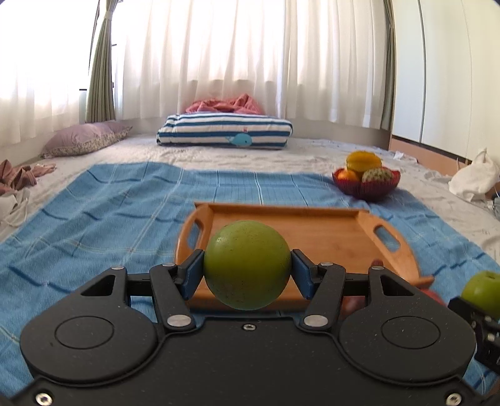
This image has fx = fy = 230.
Look at the round green fruit @ (x=247, y=250). Is the wooden tray @ (x=316, y=228) closer to the camera than that, or farther?
1. farther 2. closer
1. farther
Someone wants to drag the yellow star fruit @ (x=364, y=160) to the purple pillow @ (x=84, y=137). Do they drag it right or left in the picture?
1. right 2. left
2. left
Using the purple pillow @ (x=84, y=137) as the anchor, say whether the round green fruit @ (x=247, y=250) is right or left of it in the image.
1. right 2. left
1. right
